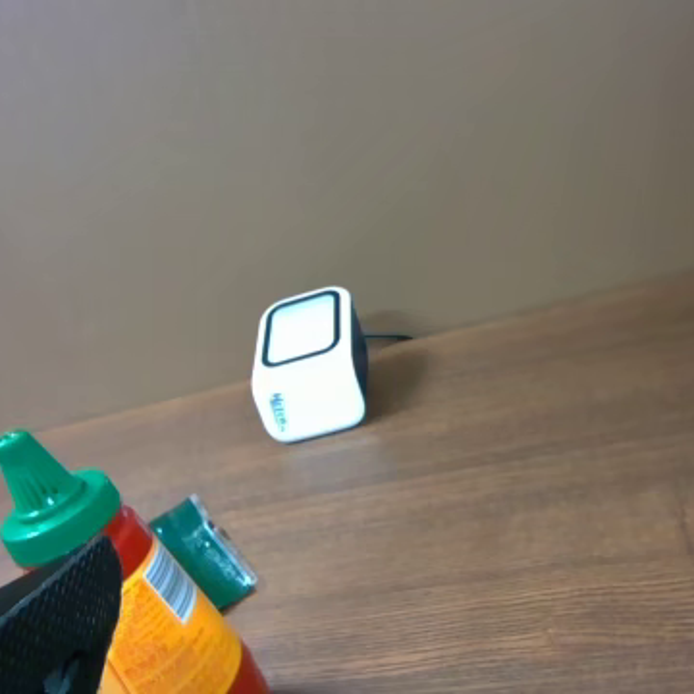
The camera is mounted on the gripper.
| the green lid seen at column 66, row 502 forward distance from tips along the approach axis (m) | 0.103 |
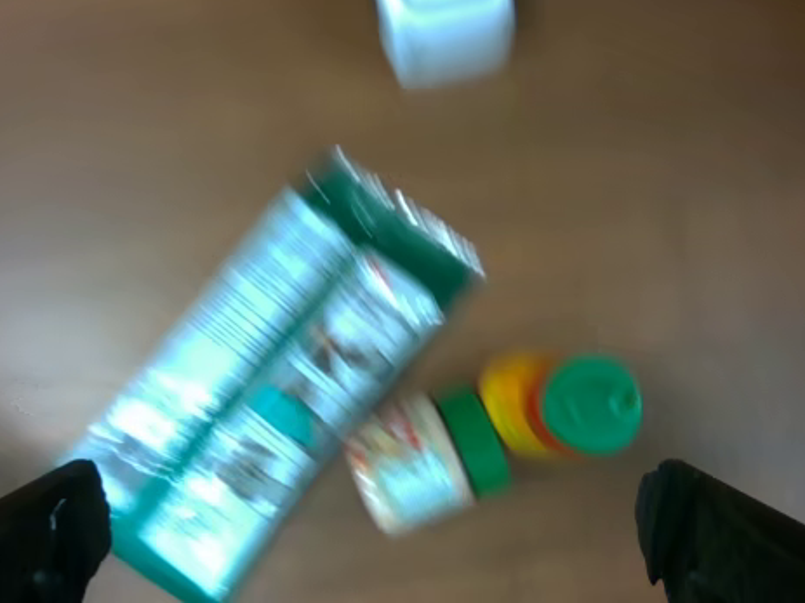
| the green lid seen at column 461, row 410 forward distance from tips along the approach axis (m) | 0.186 |
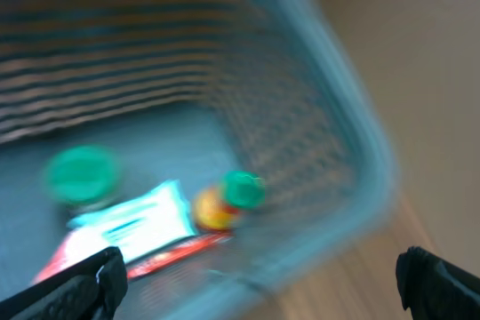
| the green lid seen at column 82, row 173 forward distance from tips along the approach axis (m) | 0.225 |
